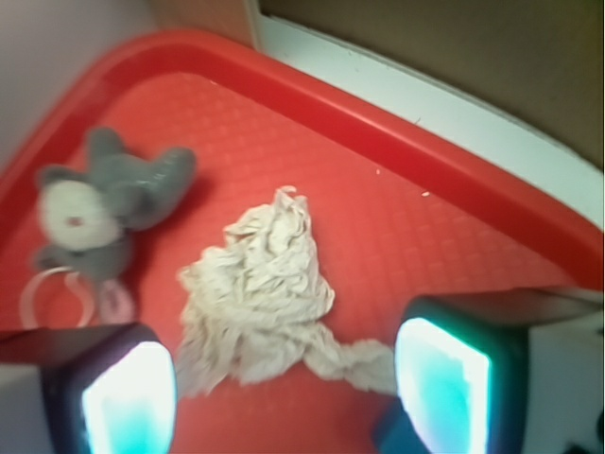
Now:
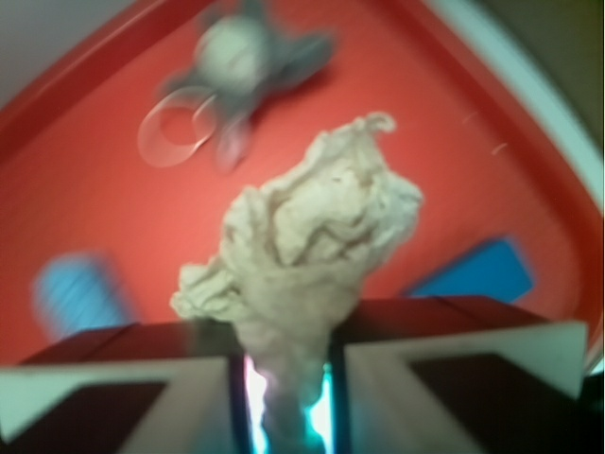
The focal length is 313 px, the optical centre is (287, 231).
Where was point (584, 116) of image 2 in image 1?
[511, 114]
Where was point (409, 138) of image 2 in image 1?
[322, 218]
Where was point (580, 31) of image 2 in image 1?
[470, 26]
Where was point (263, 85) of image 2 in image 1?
[127, 226]
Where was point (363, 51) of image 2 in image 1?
[241, 141]
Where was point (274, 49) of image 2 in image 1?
[124, 185]
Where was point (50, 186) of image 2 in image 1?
out of view
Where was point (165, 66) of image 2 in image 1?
[38, 228]
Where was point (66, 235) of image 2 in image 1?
out of view
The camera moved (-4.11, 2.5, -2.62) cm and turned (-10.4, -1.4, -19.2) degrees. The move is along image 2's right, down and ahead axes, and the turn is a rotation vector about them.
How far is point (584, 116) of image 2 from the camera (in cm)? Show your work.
Match in image 1: (511, 114)
Lens distortion: too large to triangulate
Depth by eye ≈ 16.9 cm
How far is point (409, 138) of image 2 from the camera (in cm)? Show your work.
Match in image 1: (322, 218)
Lens distortion: small
Without the rotation = (322, 218) rotated by (10.4, 1.4, 19.2) degrees = (342, 175)
Disparity in x = 342 - 409 = -67 px
Pixels from centre = 342 - 287 = 55 px
Depth = (focal length * move right - pixels from centre * move ahead) / disparity = (313 * (-4.11) - 55 * (-2.62)) / (-67) = (-1286.43 - (-144.1)) / (-67) = -1142.33 / (-67) = 17.0 cm
